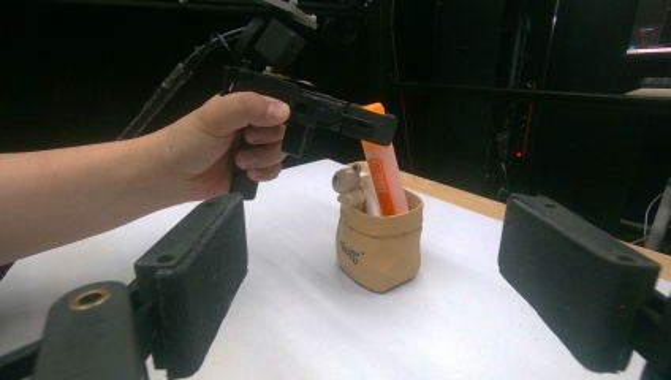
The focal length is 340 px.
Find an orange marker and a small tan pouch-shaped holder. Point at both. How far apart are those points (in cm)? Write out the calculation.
Orange marker: at (380, 155), depth: about 28.7 cm
Small tan pouch-shaped holder: at (375, 239), depth: about 29.2 cm
Gap across the image: about 7.1 cm
Depth gap = 29.2 - 28.7 = 0.5 cm
Total distance = sqrt(gap across the image^2 + depth gap^2) = sqrt(7.1^2 + 0.5^2) = 7.1 cm
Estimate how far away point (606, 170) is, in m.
1.535
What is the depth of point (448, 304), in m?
0.295
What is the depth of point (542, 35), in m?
1.809
